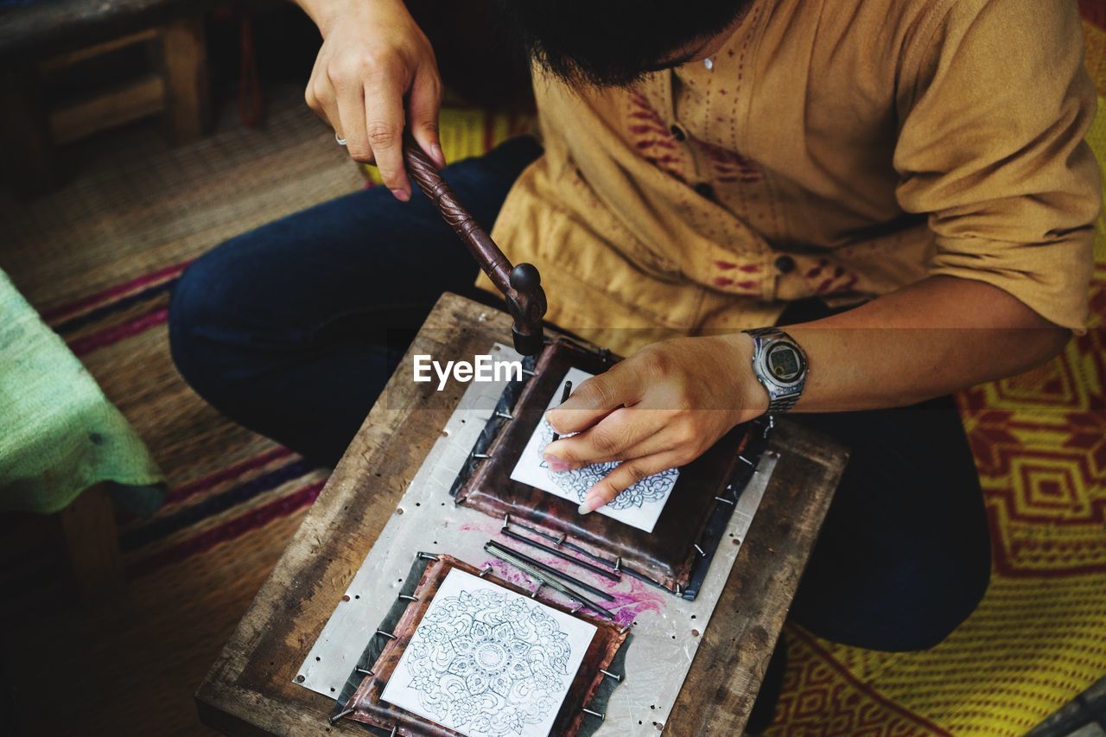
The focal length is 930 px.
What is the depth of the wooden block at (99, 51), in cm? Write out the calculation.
Edges: (40, 68), (159, 31)
Real size ≈ 21.5 cm
Size in pixels = √((159 - 40)² + (68 - 31)²) = 125 px
Depth = focal length · real size / size in pixels = 930 · 21.5 / 125 = 160.0 cm
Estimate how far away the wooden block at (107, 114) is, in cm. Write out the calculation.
Edges: (50, 129), (165, 91)
Real size ≈ 22.1 cm
Size in pixels = √((165 - 50)² + (129 - 91)²) = 121 px
Depth = focal length · real size / size in pixels = 930 · 22.1 / 121 = 169.9 cm
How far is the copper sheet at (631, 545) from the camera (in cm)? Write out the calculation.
Edges: (476, 440), (699, 551)
Real size ≈ 24.0 cm
Size in pixels = √((699 - 476)² + (551 - 440)²) = 249 px
Depth = focal length · real size / size in pixels = 930 · 24.0 / 249 = 89.6 cm
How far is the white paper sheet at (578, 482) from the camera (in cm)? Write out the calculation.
Edges: (539, 420), (674, 485)
Real size ≈ 14.7 cm
Size in pixels = √((674 - 539)² + (485 - 420)²) = 150 px
Depth = focal length · real size / size in pixels = 930 · 14.7 / 150 = 91.1 cm
